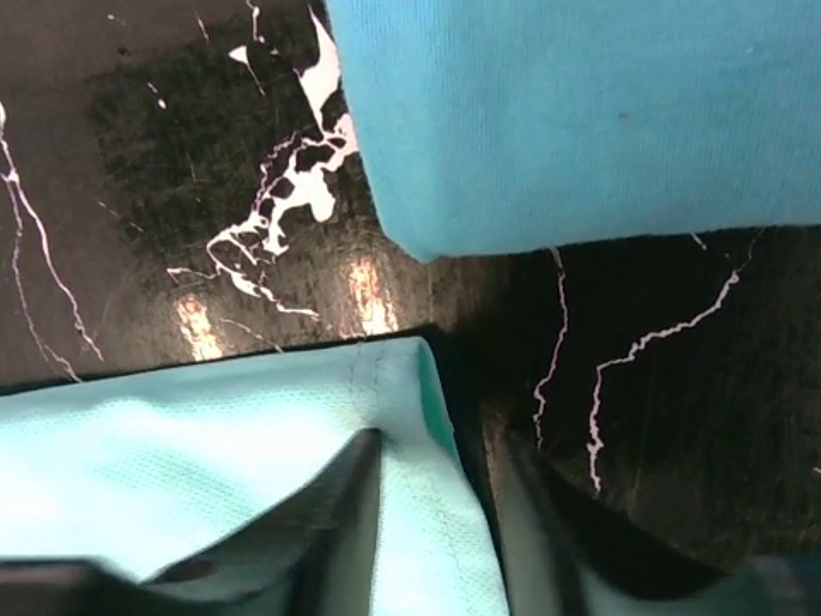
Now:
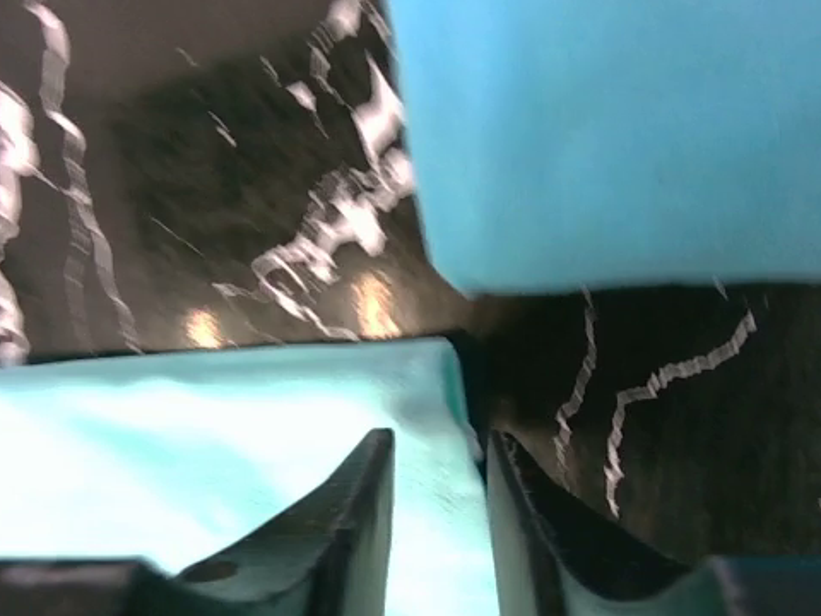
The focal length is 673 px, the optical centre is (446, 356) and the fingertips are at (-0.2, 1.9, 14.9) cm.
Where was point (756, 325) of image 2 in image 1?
[738, 277]
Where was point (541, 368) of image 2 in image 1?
[513, 340]
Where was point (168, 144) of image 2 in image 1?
[103, 118]
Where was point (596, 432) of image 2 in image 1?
[575, 404]
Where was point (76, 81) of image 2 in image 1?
out of view
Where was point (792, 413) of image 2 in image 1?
[781, 373]
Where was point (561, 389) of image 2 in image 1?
[539, 364]
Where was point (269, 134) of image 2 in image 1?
[211, 102]
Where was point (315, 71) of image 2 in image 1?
[258, 32]
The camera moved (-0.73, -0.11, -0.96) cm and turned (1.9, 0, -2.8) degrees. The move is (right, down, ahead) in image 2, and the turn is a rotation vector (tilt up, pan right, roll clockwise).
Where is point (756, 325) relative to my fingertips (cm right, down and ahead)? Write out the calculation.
Same point in image 1: (738, 277)
Lens distortion: small, but the point shifts too little to triangulate reliably
Depth by eye ~ 13.6 cm
Right of the camera = (x - centre x) * depth / focal length = (756 - 446) * 13.6 / 673 = 6.3 cm
Down from the camera = (y - centre y) * depth / focal length = (325 - 356) * 13.6 / 673 = -0.6 cm
From the fingertips = (right, down, depth) - fingertips = (6.3, -0.6, 13.6) - (-0.2, 1.9, 14.9) = (6.5, -2.5, -1.3) cm
Would the fingertips close on that exact spot? no
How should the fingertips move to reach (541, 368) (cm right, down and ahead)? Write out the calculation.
Same point in image 1: (513, 340)
Lens distortion: small
Corrected for the turn = (513, 340) rotated by (-1.9, 0, 2.8) degrees = (513, 366)
Disparity in x = 513 - 541 = -28 px
Pixels from centre = 513 - 446 = 67 px
Depth = (focal length * move right - pixels from centre * move ahead) / disparity = (673 * (-0.73) - 67 * (-0.96)) / (-28) = (-491.29 - (-64.32)) / (-28) = -426.97 / (-28) = 15.2 cm
Right of the camera = (x - centre x) * depth / focal length = (541 - 446) * 15.2 / 673 = 2.1 cm
Down from the camera = (y - centre y) * depth / focal length = (368 - 356) * 15.2 / 673 = 0.3 cm
From the fingertips = (right, down, depth) - fingertips = (2.1, 0.3, 15.2) - (-0.2, 1.9, 14.9) = (2.3, -1.6, 0.3) cm
Would the fingertips close on that exact spot? maybe
